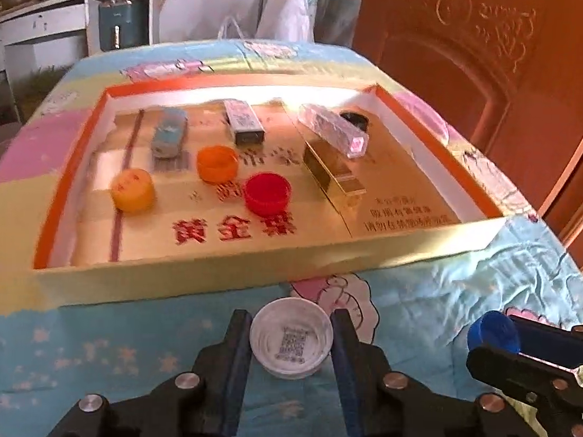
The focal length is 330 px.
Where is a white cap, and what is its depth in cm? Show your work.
Pixel: (292, 344)
Edge pixels: (282, 297), (301, 378)
Size in pixels = √((301 − 282)² + (378 − 297)²) = 83 px
True size ≈ 3.1 cm
Depth = focal length × true size / size in pixels = 330 × 3.1 / 83 = 12.3 cm
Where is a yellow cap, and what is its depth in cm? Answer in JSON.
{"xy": [132, 191], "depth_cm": 18.8}
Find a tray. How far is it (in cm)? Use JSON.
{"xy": [243, 276], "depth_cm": 16.2}
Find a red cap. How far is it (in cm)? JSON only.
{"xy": [267, 194], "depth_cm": 21.2}
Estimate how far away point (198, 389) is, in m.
0.075
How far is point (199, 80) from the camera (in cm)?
28.8
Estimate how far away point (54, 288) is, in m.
0.130
